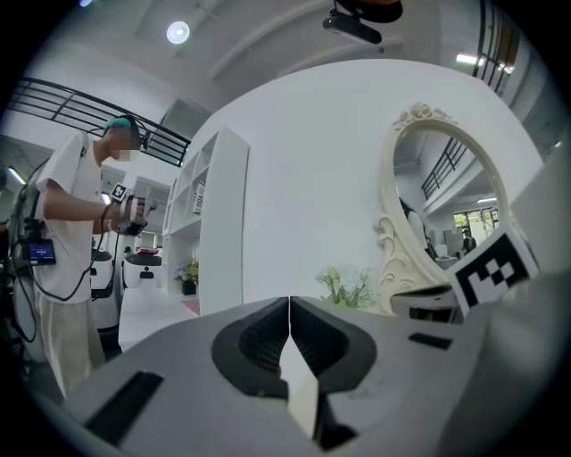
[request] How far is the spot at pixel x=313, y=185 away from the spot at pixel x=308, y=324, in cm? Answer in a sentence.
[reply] The estimated distance from the spot at pixel x=308, y=324 to the spot at pixel x=313, y=185 is 57.6 centimetres.
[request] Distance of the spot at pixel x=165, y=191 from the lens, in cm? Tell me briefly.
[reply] The depth of the spot at pixel x=165, y=191 is 219.4 centimetres.
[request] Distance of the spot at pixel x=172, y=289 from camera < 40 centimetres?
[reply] No
